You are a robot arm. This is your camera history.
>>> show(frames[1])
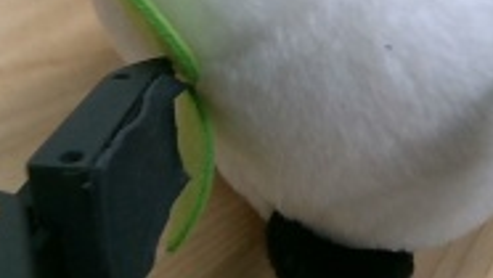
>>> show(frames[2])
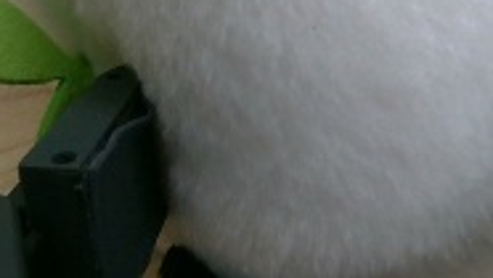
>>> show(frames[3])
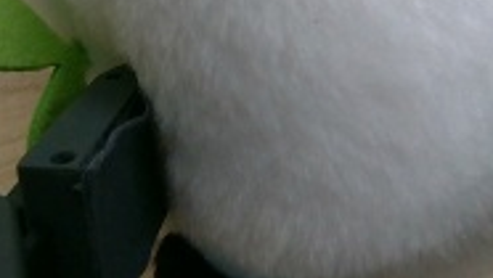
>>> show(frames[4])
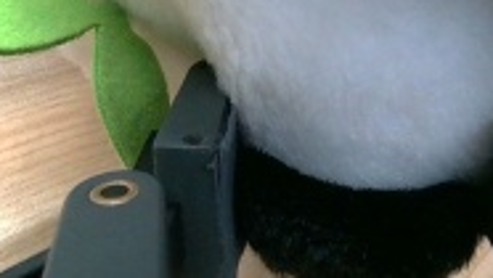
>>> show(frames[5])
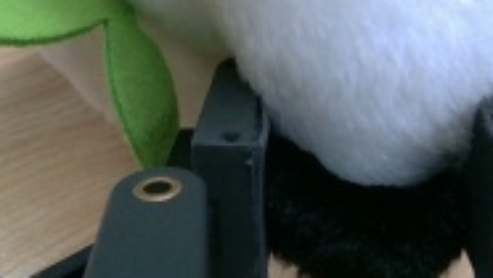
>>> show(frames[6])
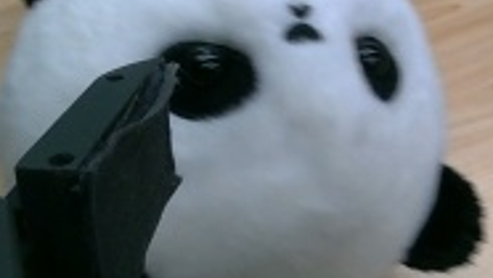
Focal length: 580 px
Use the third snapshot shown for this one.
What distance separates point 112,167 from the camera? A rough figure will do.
7 cm.

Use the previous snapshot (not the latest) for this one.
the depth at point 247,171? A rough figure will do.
8 cm.

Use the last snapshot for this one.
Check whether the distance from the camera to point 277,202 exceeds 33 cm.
Nope.

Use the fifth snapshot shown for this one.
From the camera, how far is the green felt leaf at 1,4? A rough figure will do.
10 cm.

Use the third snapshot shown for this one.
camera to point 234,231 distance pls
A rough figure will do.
9 cm.

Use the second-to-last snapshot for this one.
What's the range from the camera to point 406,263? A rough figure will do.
8 cm.

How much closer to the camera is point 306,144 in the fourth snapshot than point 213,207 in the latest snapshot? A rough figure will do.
6 cm.

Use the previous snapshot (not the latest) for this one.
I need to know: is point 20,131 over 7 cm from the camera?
Yep.

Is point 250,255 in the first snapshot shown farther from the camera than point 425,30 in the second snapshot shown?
Yep.

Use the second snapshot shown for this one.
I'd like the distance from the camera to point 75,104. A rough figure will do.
8 cm.

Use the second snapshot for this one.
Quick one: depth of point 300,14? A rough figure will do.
8 cm.

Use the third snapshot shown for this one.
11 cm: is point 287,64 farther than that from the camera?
Nope.

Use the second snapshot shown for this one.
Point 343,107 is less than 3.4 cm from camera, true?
Nope.

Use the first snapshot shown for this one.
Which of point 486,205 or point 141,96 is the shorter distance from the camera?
Point 141,96.

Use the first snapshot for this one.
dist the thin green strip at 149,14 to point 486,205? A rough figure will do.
9 cm.

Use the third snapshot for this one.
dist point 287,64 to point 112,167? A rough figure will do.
3 cm.

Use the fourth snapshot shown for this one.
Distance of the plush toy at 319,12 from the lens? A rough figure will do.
9 cm.

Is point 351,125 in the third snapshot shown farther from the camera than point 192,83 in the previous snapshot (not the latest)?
Nope.

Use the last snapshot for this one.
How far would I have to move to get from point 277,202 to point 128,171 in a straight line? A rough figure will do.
7 cm.

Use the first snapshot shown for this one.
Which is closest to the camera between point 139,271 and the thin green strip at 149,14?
Point 139,271.

